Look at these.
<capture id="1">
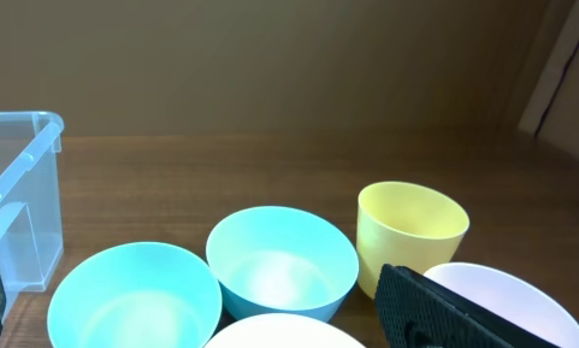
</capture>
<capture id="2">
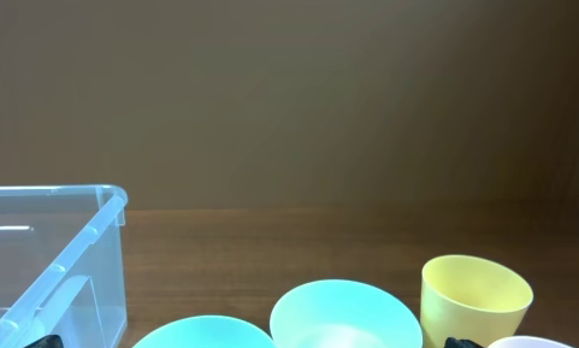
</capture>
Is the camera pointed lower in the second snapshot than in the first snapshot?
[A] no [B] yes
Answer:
A
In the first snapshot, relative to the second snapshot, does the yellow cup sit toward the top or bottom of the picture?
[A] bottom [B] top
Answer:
B
